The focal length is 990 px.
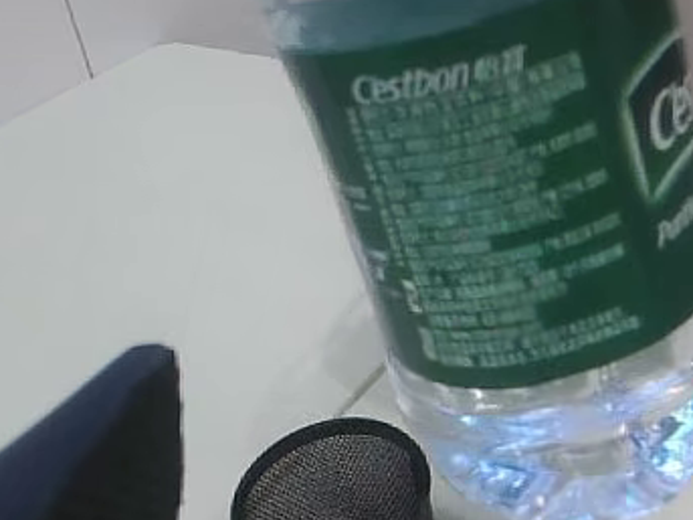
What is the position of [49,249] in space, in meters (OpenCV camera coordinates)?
(-0.239, -0.010, 0.838)

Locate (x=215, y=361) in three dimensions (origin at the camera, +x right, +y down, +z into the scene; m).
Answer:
(-0.087, 0.066, 0.686)

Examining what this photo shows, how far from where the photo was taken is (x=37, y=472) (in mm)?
93

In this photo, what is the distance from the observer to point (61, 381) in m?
0.696

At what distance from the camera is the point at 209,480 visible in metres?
0.601

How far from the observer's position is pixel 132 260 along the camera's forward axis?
0.807 meters

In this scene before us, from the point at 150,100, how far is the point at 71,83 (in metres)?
0.109

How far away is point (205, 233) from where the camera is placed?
0.821m

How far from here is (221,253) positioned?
2.599 feet

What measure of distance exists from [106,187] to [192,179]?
0.078m

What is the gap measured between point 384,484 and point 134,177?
53.7cm

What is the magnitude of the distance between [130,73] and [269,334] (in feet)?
1.759

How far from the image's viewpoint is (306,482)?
0.467 metres

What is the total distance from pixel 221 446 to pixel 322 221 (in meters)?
0.239

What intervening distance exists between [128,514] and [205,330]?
0.614 metres

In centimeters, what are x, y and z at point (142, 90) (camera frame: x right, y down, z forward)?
(-22.0, -18.4, 108.6)

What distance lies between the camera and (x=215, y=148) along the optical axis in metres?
0.942

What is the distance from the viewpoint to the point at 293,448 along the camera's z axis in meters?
0.464
